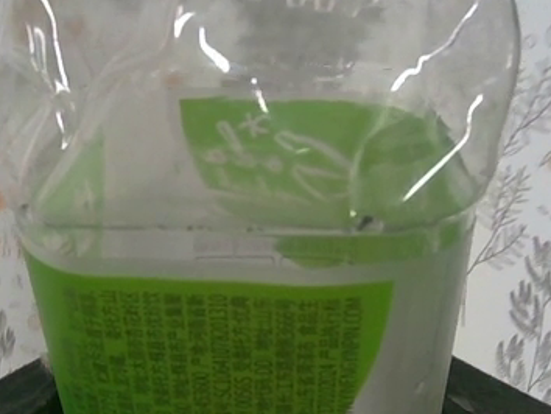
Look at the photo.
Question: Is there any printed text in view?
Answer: Yes, there is printed text in view.

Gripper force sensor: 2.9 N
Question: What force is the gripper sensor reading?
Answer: The gripper force sensor reads 2.9 N.

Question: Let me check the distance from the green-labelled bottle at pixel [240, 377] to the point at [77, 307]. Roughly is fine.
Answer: Roughly 2 centimeters in a straight line.

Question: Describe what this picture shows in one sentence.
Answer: A close-up of a clear plastic bottle with a green label, in front of a pale patterned surface.

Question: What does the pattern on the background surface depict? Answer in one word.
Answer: Plants

